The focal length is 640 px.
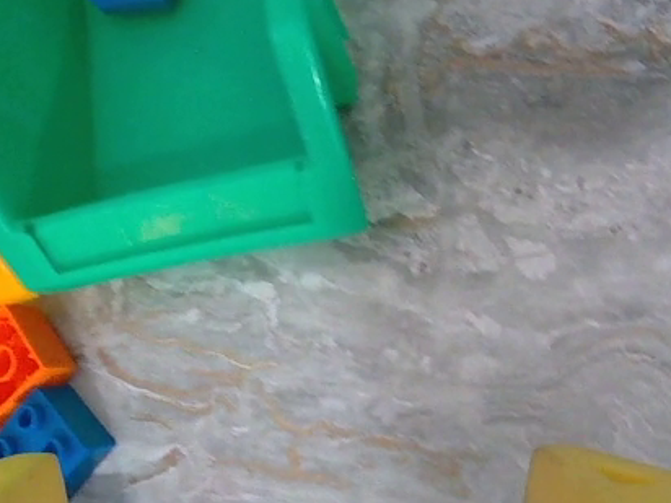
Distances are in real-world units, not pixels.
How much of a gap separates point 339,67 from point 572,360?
11.3 cm

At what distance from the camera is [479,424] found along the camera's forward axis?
0.660 ft

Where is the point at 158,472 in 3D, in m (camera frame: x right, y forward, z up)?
(-0.064, 0.226, -0.080)

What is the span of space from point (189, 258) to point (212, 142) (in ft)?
0.184

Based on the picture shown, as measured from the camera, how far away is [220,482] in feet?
0.719

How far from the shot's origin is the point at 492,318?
20.5 cm

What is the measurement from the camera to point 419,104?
22.3 centimetres

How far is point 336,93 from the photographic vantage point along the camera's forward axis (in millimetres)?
208

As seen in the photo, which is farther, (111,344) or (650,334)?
(111,344)

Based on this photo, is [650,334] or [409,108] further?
[409,108]

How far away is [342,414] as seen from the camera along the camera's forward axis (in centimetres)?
21.2

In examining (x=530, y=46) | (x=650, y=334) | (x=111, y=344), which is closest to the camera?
(x=650, y=334)

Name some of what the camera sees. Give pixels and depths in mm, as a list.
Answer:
- green container (175, 215): 193 mm

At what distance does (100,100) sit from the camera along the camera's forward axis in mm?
253

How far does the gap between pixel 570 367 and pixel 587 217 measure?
46mm

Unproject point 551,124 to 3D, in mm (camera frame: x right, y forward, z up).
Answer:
(70, 210, 41)

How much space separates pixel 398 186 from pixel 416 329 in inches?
1.93

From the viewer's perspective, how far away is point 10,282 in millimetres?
212
